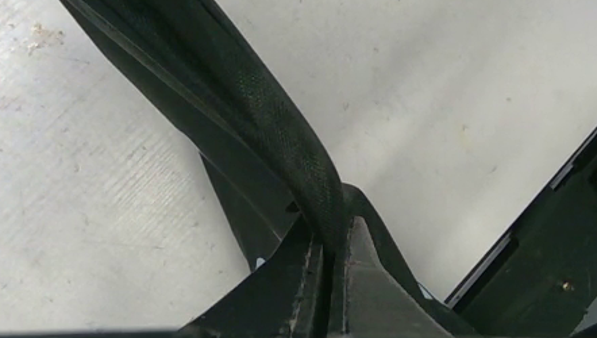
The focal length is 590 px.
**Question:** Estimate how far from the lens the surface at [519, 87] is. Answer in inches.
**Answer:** 18.0in

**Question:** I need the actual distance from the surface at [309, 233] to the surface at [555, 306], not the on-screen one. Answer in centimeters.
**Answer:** 50.4cm

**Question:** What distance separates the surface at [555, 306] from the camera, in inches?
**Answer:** 21.5in

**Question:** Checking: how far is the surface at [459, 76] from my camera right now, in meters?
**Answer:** 0.433m

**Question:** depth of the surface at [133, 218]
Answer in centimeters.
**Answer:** 37.1cm

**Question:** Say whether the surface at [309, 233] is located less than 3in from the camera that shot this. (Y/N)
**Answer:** N

